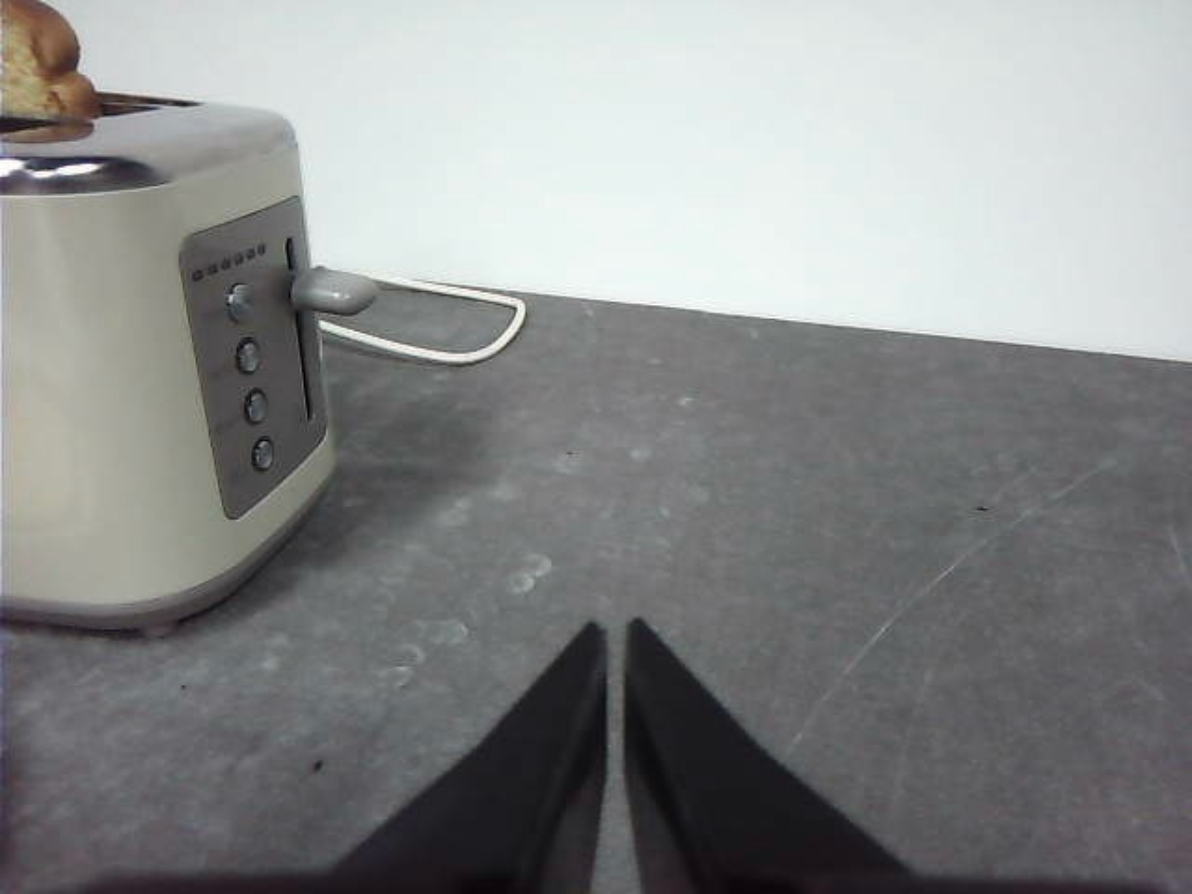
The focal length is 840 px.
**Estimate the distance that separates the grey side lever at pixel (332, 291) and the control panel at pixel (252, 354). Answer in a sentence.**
The distance from the grey side lever to the control panel is 0.04 metres.

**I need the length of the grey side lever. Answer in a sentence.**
The estimated length of the grey side lever is 0.03 metres.

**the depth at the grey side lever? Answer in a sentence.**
The camera is separated from the grey side lever by 0.34 metres.

